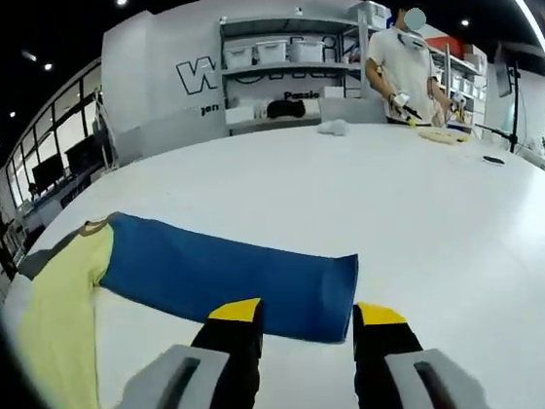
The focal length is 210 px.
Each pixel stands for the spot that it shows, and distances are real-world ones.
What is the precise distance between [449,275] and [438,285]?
0.074ft

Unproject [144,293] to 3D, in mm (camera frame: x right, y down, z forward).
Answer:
(-145, 95, 180)

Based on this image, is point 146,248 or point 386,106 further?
point 386,106

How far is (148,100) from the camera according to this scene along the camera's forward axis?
75.31 inches

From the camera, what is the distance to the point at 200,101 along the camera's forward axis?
2195mm

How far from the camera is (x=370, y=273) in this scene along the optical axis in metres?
0.17

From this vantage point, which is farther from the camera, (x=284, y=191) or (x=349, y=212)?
(x=284, y=191)

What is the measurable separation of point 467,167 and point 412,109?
627 mm

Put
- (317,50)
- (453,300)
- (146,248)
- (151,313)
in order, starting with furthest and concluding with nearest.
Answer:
1. (317,50)
2. (146,248)
3. (151,313)
4. (453,300)

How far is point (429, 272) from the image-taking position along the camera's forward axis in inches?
5.99

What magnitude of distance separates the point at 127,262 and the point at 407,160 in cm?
60.6

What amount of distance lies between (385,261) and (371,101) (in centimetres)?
113.6

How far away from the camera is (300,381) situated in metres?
0.10

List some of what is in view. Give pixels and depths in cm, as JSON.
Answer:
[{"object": "blue sleeve", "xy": [229, 278], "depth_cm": 19.3}, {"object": "person", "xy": [403, 58], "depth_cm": 77.1}]

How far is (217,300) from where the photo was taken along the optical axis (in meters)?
0.17

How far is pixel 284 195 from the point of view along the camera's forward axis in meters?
0.34

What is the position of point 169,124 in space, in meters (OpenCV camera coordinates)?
(-0.676, -0.514, 1.141)

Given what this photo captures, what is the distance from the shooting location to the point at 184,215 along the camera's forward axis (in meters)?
0.32
